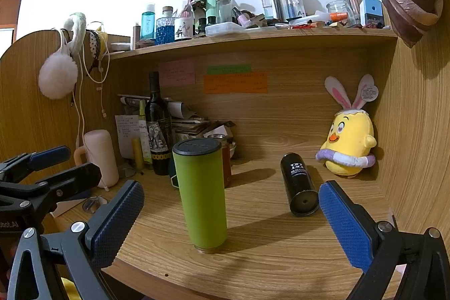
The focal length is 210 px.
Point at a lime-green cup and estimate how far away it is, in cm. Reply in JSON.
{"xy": [197, 156], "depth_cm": 24.3}
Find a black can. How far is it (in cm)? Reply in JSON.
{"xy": [302, 197], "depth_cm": 36.1}
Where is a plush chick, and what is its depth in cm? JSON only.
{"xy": [351, 132], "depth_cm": 44.8}
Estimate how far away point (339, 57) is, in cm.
54.0
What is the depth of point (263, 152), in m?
0.685
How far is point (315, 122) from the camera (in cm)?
61.4
